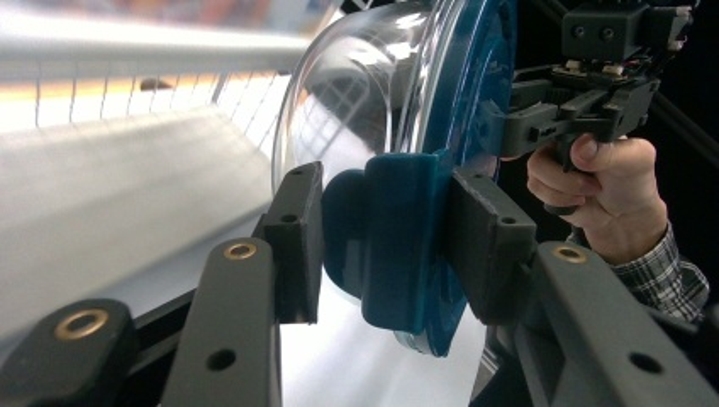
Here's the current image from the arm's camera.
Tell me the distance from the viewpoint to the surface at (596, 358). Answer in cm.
4.9

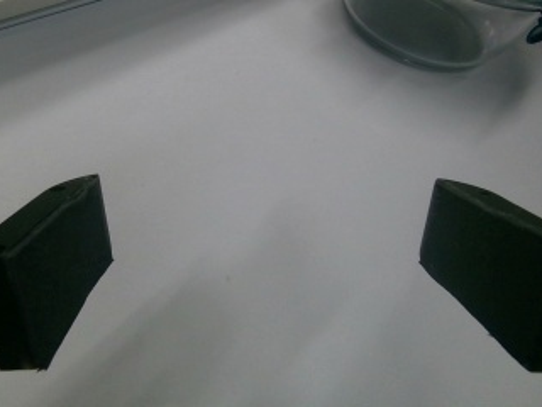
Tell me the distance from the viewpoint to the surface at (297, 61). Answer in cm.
23.3

